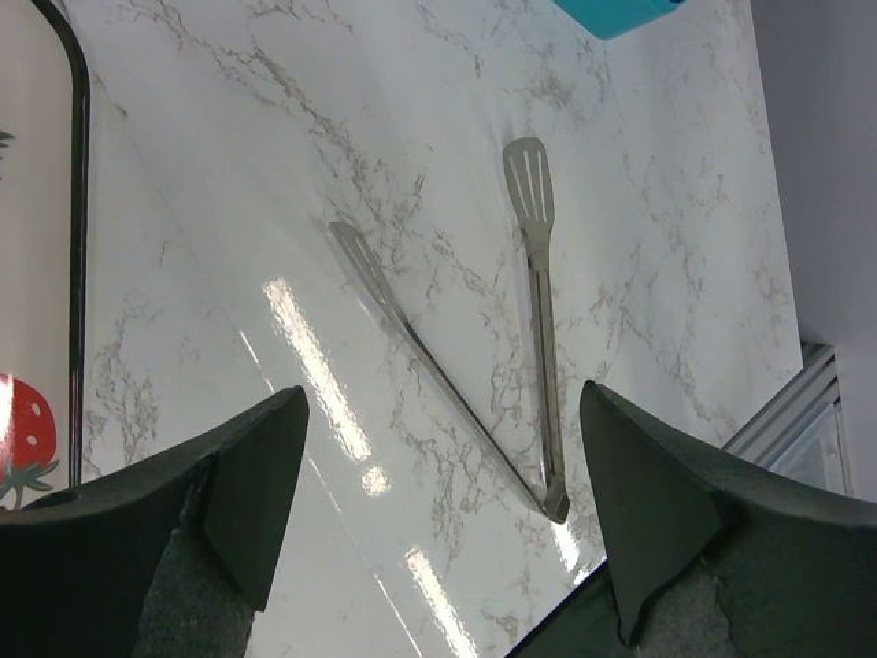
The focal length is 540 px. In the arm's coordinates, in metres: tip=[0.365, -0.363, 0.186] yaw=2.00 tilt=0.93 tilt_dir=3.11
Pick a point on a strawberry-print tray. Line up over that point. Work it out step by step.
Strawberry-print tray: pixel (44, 76)
Where the gripper would land: (285, 343)
Gap right in the picture ≈ -0.101 m
Gap up in the picture ≈ 0.122 m
Picture right, in the arm's axes = (cos(yaw), sin(yaw)) = (cos(2.00), sin(2.00)) = (-0.416, 0.909)
Picture up, in the arm's axes = (-sin(yaw), cos(yaw)) = (-0.909, -0.416)
Move = gap right × picture right + gap up × picture up = -0.101 × (-0.416, 0.909) + 0.122 × (-0.909, -0.416) = (-0.069, -0.143) m
Target = tip + move = (0.365, -0.363) + (-0.069, -0.143) = (0.296, -0.506) m
Length of the move = √((-0.069)² + (-0.143)²) = 0.159 m
Lined up before the move (within 0.02 m)? 0.159 ≥ 0.02, so no
